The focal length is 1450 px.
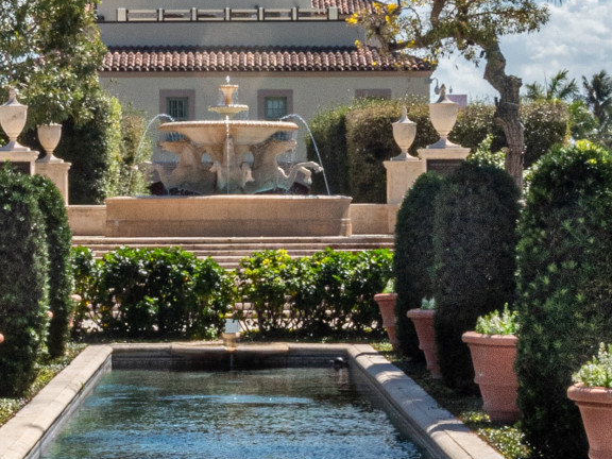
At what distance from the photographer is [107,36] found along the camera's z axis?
194 feet

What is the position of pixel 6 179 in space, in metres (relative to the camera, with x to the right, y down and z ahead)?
(-2.79, -0.47, 13.41)

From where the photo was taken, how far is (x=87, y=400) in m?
14.8

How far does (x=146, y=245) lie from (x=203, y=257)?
19.7 feet

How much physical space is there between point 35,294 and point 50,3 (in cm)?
2306

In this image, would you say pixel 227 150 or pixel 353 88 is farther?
pixel 353 88

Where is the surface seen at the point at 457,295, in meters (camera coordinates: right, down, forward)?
(1.35, 0.59, 13.07)

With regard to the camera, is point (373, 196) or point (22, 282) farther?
point (373, 196)

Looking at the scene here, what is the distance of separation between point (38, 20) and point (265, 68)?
21017mm

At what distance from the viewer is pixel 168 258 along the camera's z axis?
64.9 ft

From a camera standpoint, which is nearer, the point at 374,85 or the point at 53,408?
the point at 53,408

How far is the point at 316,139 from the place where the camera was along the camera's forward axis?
48.2m

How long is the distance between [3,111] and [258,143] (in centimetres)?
890

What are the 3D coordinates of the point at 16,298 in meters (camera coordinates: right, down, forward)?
(-2.64, 0.62, 13.19)

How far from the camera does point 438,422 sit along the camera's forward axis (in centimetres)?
1158

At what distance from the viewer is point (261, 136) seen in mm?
32480

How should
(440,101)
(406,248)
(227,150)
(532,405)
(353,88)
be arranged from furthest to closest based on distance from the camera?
(353,88) > (227,150) > (440,101) > (406,248) > (532,405)

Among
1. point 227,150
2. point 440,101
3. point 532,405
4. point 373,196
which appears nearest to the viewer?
point 532,405

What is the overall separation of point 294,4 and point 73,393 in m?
51.4

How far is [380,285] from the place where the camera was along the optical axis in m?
19.7

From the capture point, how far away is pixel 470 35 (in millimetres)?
26201

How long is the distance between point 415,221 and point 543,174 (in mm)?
6248

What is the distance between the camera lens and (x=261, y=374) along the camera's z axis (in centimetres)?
1731
